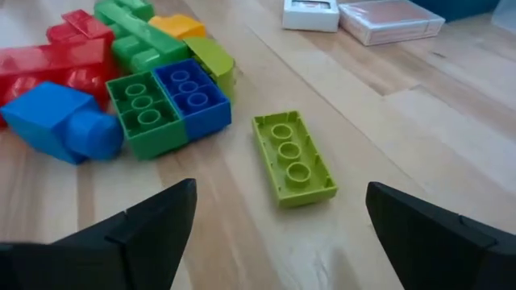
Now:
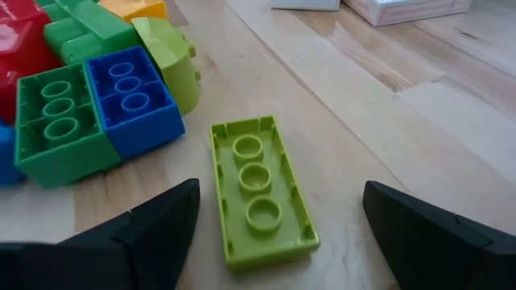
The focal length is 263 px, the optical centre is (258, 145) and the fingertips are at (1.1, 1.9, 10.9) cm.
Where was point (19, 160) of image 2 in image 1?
[129, 137]
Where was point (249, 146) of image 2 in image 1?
[282, 131]
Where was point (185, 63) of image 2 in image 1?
[230, 72]
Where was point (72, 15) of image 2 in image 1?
[135, 34]
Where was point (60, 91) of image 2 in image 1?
[139, 91]
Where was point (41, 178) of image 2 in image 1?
[138, 152]
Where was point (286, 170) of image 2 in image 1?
[310, 146]
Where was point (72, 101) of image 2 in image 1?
[150, 98]
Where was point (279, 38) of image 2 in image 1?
[291, 53]
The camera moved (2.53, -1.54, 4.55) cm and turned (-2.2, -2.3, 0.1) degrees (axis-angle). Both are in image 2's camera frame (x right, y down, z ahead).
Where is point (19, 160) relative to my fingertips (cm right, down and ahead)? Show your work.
Match in image 1: (129, 137)
Lens distortion: small
Corrected for the turn = (129, 137) rotated by (2.2, 2.3, -0.1) degrees = (142, 127)
Parallax in x = 142 - 19 = 123 px
Pixels from centre = 142 - 258 = -116 px
Depth = (focal length * move right - pixels from centre * move ahead) / parallax = (263 * 2.53 - (-116) * 4.55) / 123 = (665.39 - (-527.8)) / 123 = 1193.19 / 123 = 9.7 cm
Right of the camera = (x - centre x) * depth / focal length = (19 - 258) * 9.7 / 263 = -8.8 cm
Down from the camera = (y - centre y) * depth / focal length = (160 - 145) * 9.7 / 263 = 0.6 cm
Offset = (right, down, depth) - fingertips = (-8.8, 0.6, 9.7) - (1.1, 1.9, 10.9) = (-9.9, -1.3, -1.2) cm
Between the fingers? no
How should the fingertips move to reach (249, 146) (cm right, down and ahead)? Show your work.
Match in image 1: (282, 131)
Lens distortion: small
Corrected for the turn = (282, 131) rotated by (2.2, 2.3, -0.1) degrees = (293, 121)
Parallax in x = 293 - 249 = 44 px
Pixels from centre = 293 - 258 = 35 px
Depth = (focal length * move right - pixels from centre * move ahead) / parallax = (263 * 2.53 - 35 * 4.55) / 44 = (665.39 - 159.25) / 44 = 506.14 / 44 = 11.5 cm
Right of the camera = (x - centre x) * depth / focal length = (249 - 258) * 11.5 / 263 = -0.4 cm
Down from the camera = (y - centre y) * depth / focal length = (146 - 145) * 11.5 / 263 = 0.0 cm
Offset = (right, down, depth) - fingertips = (-0.4, 0.0, 11.5) - (1.1, 1.9, 10.9) = (-1.5, -1.9, 0.6) cm
Between the fingers? maybe
